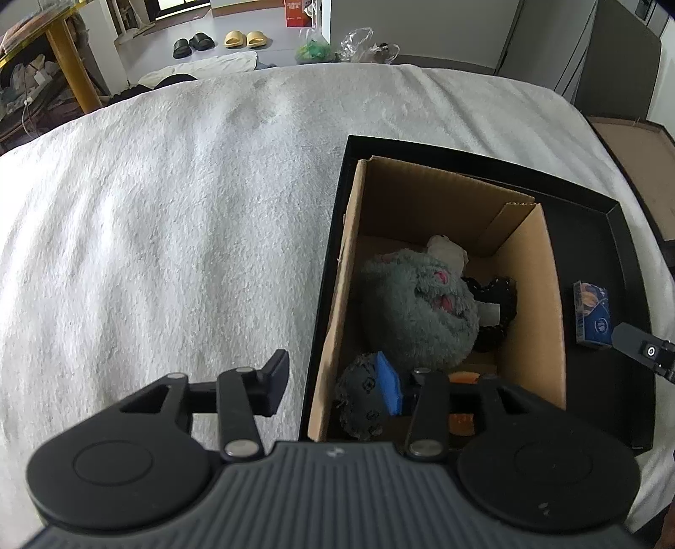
### What's the range from the camera to pixel 376,295? I need it in cm.
20.4

### How far away does pixel 234,108 sit from the point where this was shot? I need it in cm.
39.0

### Pixel 414,104 is further than pixel 515,167 by how much? I need it in cm.
9.2

### Is pixel 512,369 located more distant from the camera compared to pixel 79,165? Write 1 for yes and 0 for no.
0

### Would pixel 391,126 be more than 80 centimeters from the camera in this shot? Write 1 for yes and 0 for no.
0

### From pixel 79,165, how far is pixel 391,126? I need it in cm.
48.5

### Please compute the straight-line distance between pixel 234,108 and pixel 512,369. I need it in cm.
46.3

